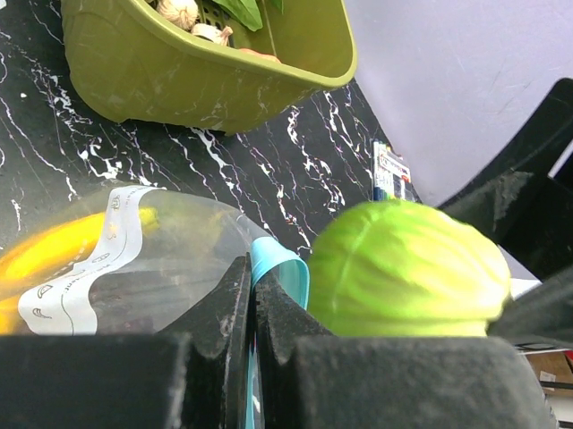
Query: Camera-to-point at (535, 233) range? Roughly is fine.
Result: 23 centimeters
Query: which is nearer, the point at (525, 21) or the point at (386, 227)
Result: the point at (386, 227)
Query: Find the depth of the point at (114, 342). Roughly is fine.
Result: 3 centimeters
Query: What depth does the camera see the point at (495, 24) at? Roughly is fine.
Result: 63 centimeters
Query: How far back from the lens is the point at (390, 314)? Roughly is fine.
Result: 16 centimeters
Query: Estimate the camera's range to the point at (190, 39). Roughly is fine.
Result: 27 centimeters
Query: Between the point at (535, 233) and the point at (190, 39), what's the distance? Roughly is fine.
Result: 25 centimeters
Query: Not the pixel distance, the real one: how far is the point at (114, 342) from the point at (390, 314)? Roughly is fine.
Result: 14 centimeters
